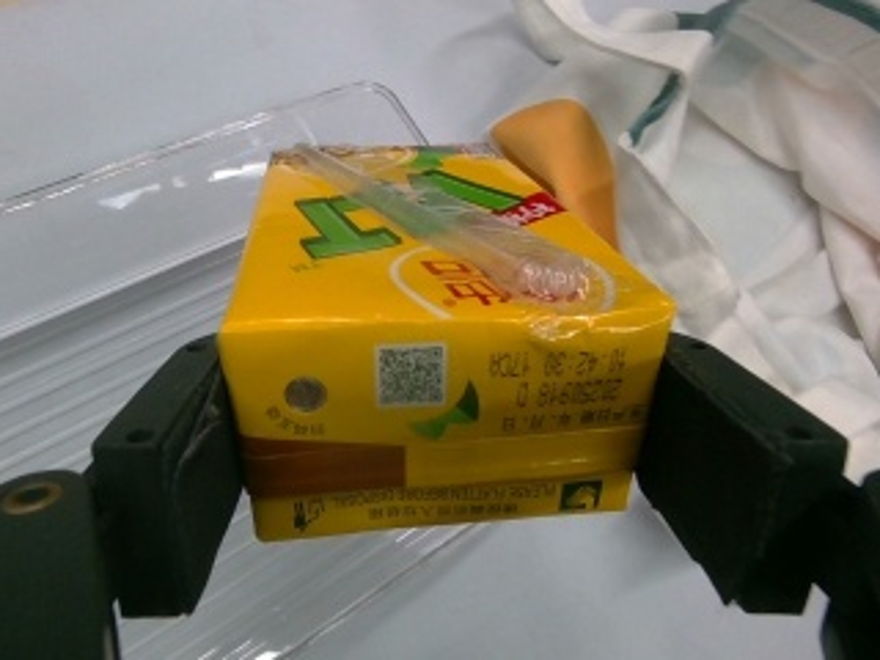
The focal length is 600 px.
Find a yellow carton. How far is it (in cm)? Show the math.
Position in the image: (419, 386)
Opposite edges: (221, 352), (672, 310)
Apparent size = sqrt((672 - 221)^2 + (352 - 310)^2) = 453 px
Real size ≈ 6.2 cm
Distance from the camera = focal length * real size / apparent size = 600 * 6.2 / 453 = 8.2 cm
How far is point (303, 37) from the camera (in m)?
0.330
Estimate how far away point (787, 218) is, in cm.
36.0
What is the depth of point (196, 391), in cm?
7.6
